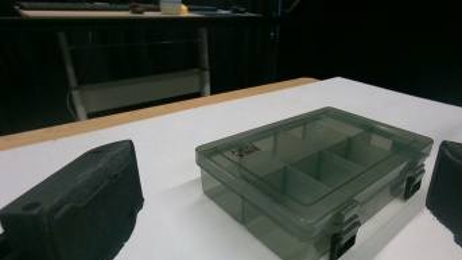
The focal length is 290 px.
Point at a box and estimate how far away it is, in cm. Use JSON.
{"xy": [302, 175], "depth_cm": 23.8}
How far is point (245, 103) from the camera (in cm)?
51.6
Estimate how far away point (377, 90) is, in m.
0.616
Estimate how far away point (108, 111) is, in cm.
157.0
